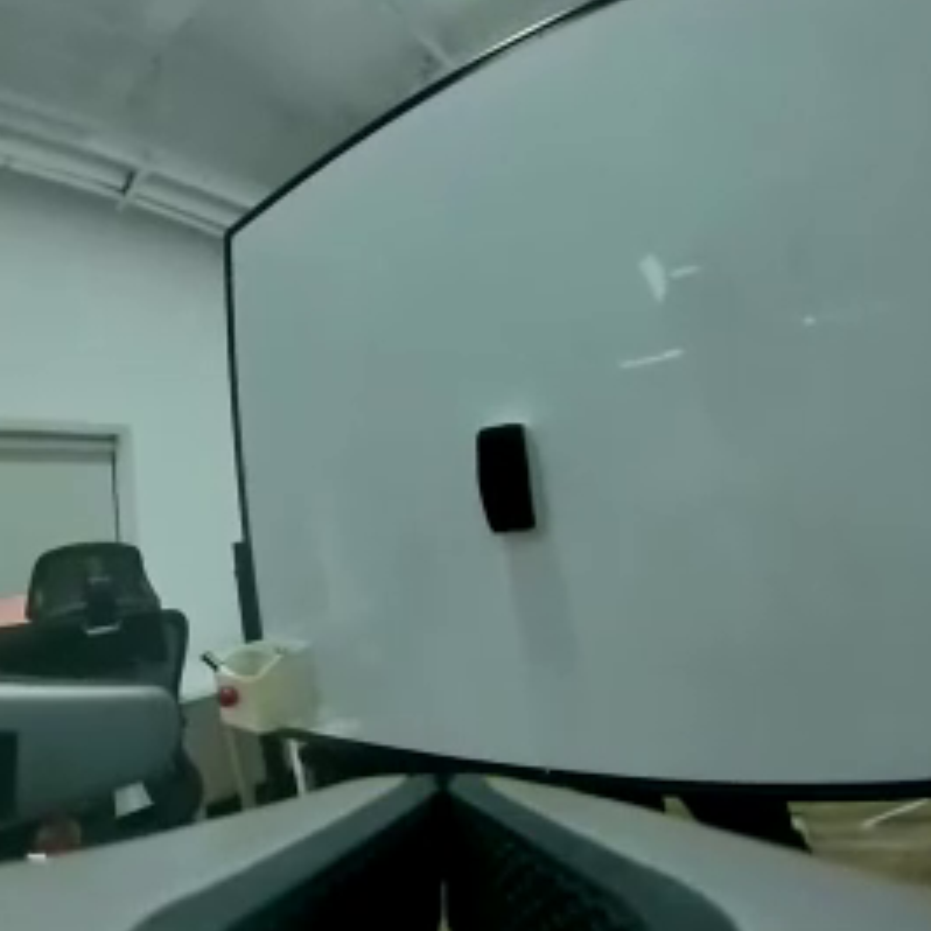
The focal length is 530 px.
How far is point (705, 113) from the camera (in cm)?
41.8
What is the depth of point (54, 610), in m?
1.14
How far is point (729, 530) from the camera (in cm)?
43.1
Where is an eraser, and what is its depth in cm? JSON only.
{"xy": [509, 481], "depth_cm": 52.7}
